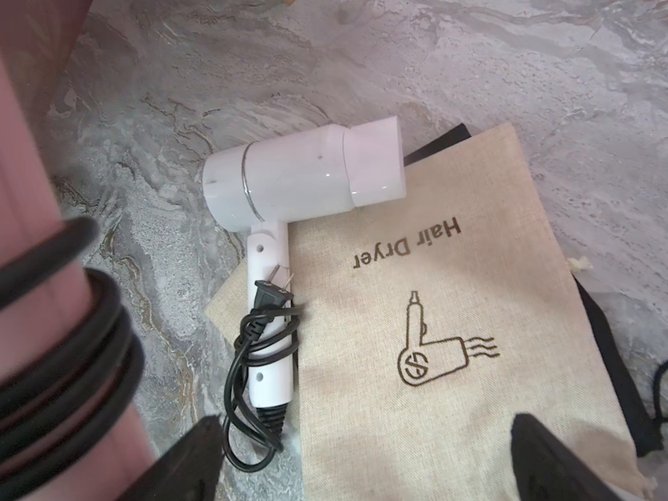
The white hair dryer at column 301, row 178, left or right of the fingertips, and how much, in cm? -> Should be 4.6 centimeters to the left.
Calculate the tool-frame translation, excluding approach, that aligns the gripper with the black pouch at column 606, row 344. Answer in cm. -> You'd move 15.1 centimeters to the right and 5.7 centimeters down.
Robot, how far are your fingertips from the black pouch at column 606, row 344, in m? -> Around 0.189 meters to the black pouch at column 606, row 344.
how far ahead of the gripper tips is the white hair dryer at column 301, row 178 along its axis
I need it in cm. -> That'd be 17.8 centimeters.
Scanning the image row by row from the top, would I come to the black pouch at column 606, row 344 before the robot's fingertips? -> Yes.
